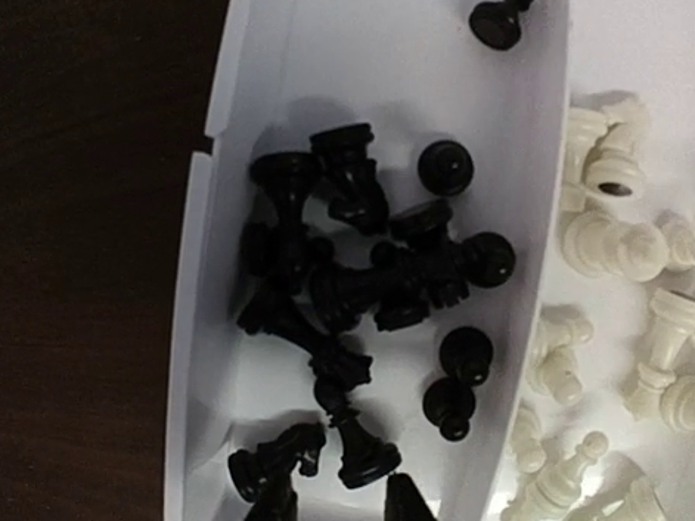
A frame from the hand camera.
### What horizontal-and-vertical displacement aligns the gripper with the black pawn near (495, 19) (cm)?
right 4.2 and up 9.0

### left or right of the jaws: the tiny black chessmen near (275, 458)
left

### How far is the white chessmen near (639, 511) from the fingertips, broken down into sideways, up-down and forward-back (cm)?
right 9.4, down 4.1 and forward 1.1

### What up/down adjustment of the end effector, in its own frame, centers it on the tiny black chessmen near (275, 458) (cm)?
down 3.1

